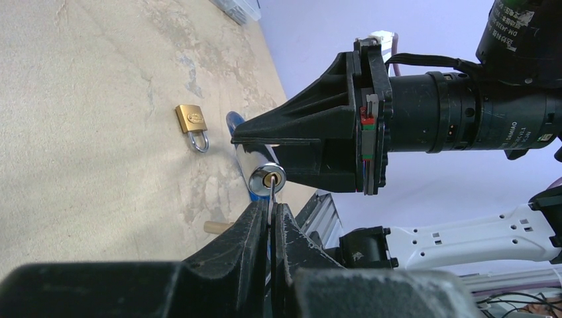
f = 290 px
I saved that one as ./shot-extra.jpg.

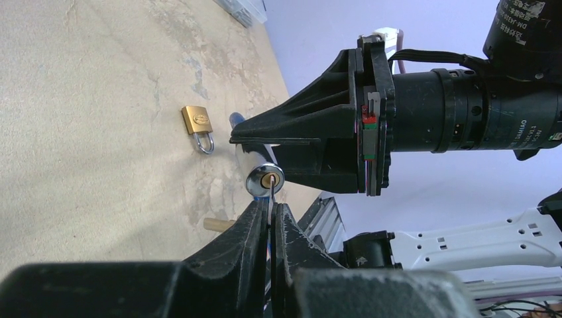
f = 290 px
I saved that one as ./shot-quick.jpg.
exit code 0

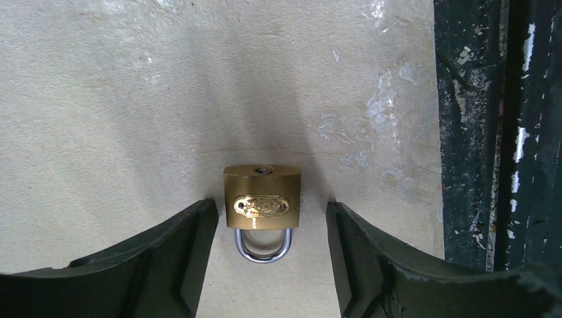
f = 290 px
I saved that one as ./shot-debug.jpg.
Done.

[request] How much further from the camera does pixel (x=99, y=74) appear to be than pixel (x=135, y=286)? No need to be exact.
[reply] approx. 5 cm
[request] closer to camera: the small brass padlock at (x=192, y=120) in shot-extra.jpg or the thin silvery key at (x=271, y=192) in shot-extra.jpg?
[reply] the thin silvery key
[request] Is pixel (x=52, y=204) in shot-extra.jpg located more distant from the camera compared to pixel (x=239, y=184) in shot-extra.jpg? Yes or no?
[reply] no
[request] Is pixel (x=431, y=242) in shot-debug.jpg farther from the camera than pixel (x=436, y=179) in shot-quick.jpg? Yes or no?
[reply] no
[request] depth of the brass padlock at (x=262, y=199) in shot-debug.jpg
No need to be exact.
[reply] approx. 13 cm
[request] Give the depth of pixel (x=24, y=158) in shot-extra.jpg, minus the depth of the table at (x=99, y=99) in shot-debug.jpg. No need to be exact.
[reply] 6 cm
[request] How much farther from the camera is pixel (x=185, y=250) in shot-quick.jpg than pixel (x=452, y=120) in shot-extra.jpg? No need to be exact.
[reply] 9 cm
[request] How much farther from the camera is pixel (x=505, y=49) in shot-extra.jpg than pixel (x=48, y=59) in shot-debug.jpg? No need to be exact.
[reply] 3 cm
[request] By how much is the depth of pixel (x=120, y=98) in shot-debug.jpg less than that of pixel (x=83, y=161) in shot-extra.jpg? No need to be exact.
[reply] 9 cm
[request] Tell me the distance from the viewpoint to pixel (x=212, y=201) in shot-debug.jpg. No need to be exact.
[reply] approx. 14 cm
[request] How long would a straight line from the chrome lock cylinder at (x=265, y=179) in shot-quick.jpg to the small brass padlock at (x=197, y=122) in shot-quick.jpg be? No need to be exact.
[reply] approx. 19 cm
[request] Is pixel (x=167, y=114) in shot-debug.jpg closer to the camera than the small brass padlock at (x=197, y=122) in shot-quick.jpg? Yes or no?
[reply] yes
